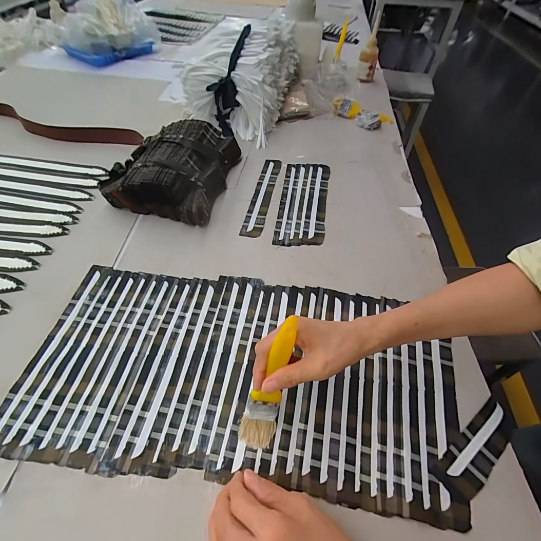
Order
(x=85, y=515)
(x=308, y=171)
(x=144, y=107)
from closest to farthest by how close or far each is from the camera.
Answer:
1. (x=85, y=515)
2. (x=308, y=171)
3. (x=144, y=107)

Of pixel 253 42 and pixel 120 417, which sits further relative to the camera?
pixel 253 42

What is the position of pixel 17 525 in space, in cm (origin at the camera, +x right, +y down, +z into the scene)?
(-25.3, 25.5, 28.9)

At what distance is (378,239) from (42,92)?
131.4 centimetres

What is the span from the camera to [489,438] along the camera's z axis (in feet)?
1.101

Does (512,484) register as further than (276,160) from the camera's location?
No

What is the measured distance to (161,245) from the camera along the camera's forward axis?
0.522 meters

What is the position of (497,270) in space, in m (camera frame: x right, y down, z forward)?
(0.254, 0.000, 0.323)

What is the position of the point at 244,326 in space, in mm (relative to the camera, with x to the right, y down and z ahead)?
(-38, 82, 422)

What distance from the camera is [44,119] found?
1152 mm

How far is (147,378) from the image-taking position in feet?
1.233

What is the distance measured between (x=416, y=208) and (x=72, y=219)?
685mm

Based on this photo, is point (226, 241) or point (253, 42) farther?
point (253, 42)

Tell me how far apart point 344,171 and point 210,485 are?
2.143ft

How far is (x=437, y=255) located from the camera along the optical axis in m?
0.511

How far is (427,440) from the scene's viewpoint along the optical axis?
33.5 cm

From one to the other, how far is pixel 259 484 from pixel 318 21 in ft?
4.084

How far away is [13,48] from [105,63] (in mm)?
448

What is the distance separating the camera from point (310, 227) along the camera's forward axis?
55.6 cm

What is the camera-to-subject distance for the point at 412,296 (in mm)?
453

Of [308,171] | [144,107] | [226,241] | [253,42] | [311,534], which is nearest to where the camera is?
[311,534]

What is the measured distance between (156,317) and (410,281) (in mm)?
407

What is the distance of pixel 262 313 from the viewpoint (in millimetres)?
438
